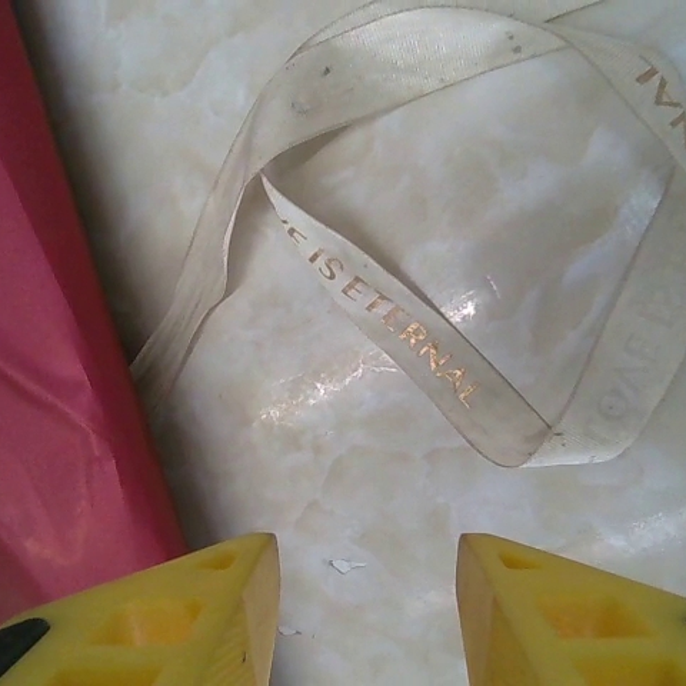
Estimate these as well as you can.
Query: Which side of the image is free of the red paper located at [39, 500], left or right?
a. right b. left
Result: a
Query: In a horizontally flipped print of this photo, which half, left or right, should you tell a friend to check for the part of the red paper located at [39, 500]?
a. right b. left
Result: a
